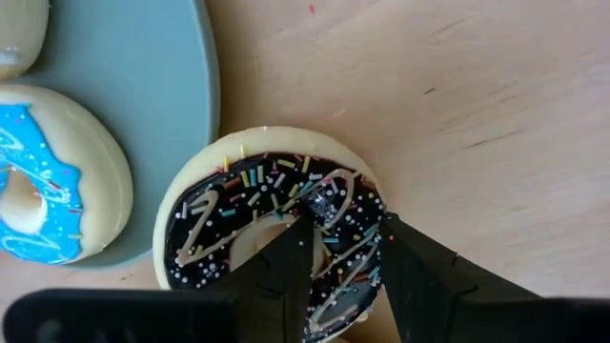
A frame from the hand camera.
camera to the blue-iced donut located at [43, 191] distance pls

approx. 0.120 m

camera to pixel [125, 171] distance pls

approx. 0.133 m

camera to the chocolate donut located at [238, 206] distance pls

approx. 0.085 m

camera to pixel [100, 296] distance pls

approx. 0.035 m

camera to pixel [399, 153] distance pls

approx. 0.115 m

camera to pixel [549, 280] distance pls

approx. 0.117 m

